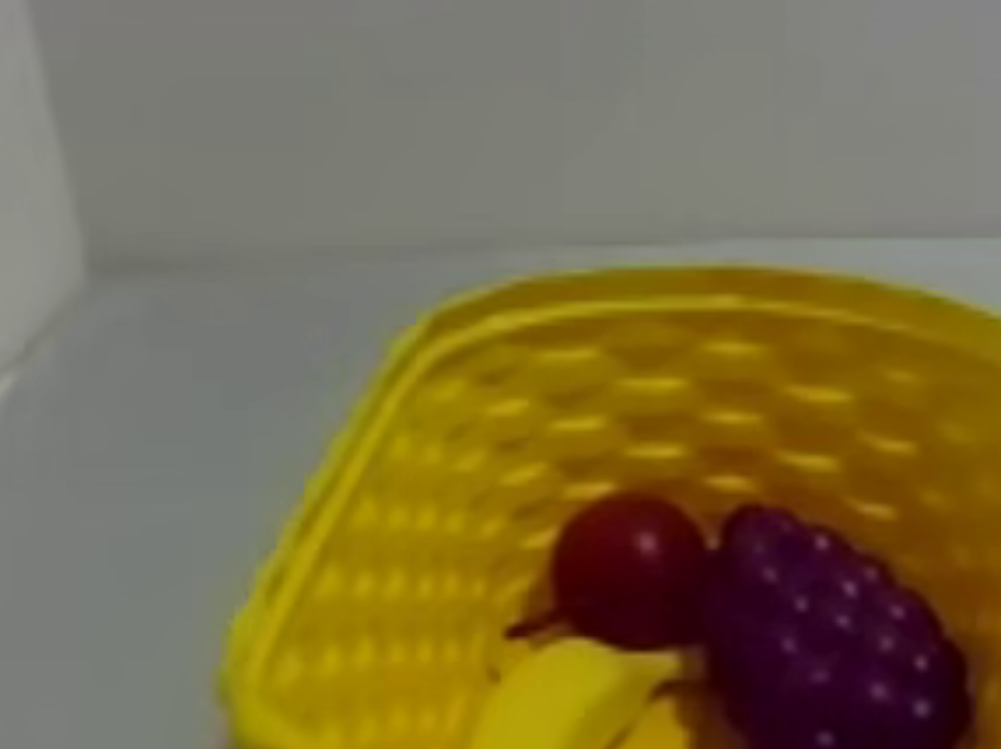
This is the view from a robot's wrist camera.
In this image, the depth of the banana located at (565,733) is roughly 365 millimeters.
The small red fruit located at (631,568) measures 43 millimeters across.
